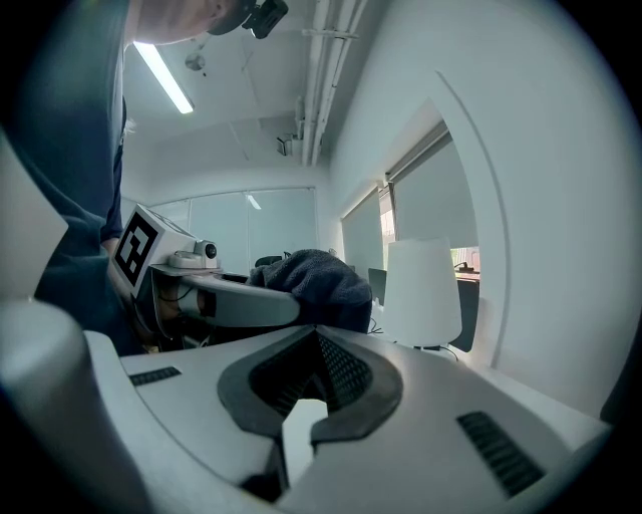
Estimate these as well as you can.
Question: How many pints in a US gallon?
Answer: 8 US pints

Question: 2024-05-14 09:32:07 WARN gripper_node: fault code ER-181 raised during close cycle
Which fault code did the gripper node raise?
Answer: The gripper node raised fault code ER-181.

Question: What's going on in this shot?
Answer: A wide-angle view over a gripper shows a white room with a person close by on the left, a dark cloth draped over something, a white lamp-like object and windows with blinds.

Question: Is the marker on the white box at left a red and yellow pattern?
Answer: No, it's black and white.

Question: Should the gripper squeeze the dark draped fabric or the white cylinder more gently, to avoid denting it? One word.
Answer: Cylinder

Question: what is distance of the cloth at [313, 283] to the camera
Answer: 108 mm

